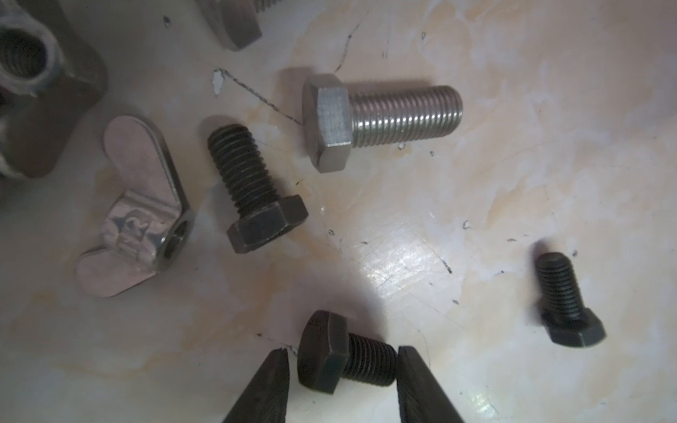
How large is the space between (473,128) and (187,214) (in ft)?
0.34

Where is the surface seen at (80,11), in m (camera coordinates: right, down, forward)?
(-0.073, -0.053, 0.078)

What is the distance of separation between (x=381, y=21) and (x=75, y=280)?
4.94 inches

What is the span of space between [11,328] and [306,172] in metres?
0.10

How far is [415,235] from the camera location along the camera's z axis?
0.346ft

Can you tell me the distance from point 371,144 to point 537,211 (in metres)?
0.08

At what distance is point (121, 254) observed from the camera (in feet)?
0.25

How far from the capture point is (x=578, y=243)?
0.395 feet

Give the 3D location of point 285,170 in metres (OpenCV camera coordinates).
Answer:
(-0.018, -0.013, 0.094)

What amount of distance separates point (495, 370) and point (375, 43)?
0.13 meters

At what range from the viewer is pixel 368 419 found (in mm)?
112

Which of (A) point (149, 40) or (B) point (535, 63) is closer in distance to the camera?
(A) point (149, 40)

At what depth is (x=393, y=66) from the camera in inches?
3.77

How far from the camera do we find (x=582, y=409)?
13.3 centimetres

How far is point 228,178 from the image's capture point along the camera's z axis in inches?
3.13

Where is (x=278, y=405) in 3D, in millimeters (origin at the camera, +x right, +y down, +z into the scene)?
(-18, 54, 83)

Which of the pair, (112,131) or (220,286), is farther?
(220,286)

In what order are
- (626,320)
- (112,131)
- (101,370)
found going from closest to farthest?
(112,131) < (101,370) < (626,320)

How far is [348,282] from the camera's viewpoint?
103mm

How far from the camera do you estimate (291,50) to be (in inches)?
3.50

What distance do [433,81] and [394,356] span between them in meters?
0.09

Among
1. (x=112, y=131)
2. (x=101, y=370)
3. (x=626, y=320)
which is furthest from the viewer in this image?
(x=626, y=320)

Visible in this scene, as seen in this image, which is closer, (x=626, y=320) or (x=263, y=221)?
(x=263, y=221)
